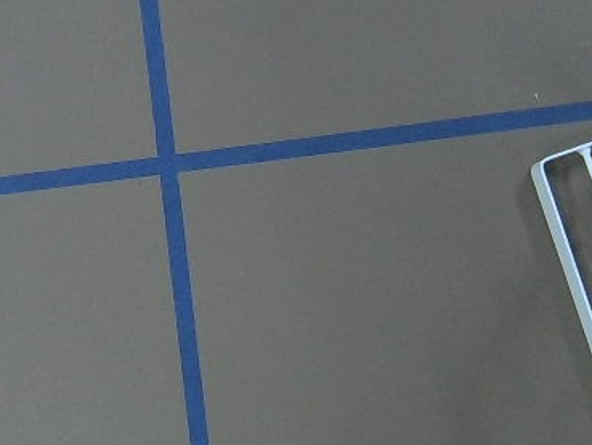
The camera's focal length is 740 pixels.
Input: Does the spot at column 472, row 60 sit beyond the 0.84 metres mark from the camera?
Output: nope
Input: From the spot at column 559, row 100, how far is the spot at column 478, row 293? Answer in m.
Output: 0.112
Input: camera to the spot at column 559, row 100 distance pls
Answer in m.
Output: 0.420
